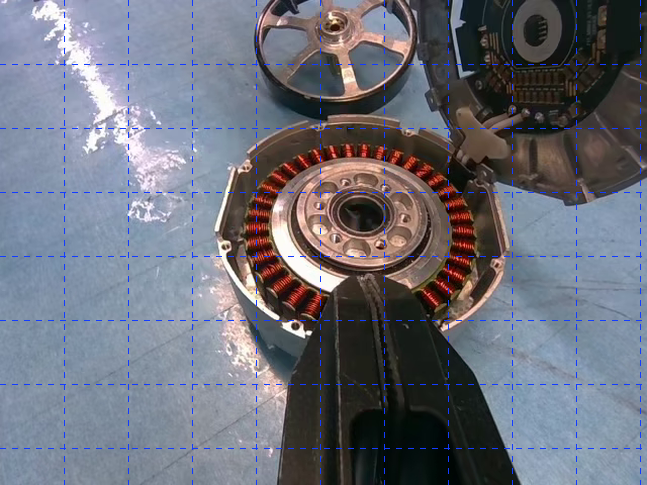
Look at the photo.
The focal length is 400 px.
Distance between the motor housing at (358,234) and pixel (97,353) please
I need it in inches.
About 3.9 inches apart.
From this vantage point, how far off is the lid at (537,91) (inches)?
Around 4.3 inches.
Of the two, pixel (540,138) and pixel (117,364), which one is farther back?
Pixel (117,364) lies farther out.
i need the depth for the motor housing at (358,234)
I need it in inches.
The motor housing at (358,234) sits about 5.1 inches away.
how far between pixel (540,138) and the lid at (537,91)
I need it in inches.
I get 0.5 inches.
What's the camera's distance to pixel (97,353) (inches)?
Roughly 5.4 inches from the viewpoint.
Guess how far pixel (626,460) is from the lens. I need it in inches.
Somewhere near 4.7 inches.
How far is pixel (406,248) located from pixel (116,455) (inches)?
Straight line: 4.3 inches.
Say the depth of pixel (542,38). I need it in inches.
About 4.0 inches from the camera.
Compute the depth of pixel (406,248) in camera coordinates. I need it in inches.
It's about 4.9 inches away.
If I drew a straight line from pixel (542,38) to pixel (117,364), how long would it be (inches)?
roughly 6.4 inches
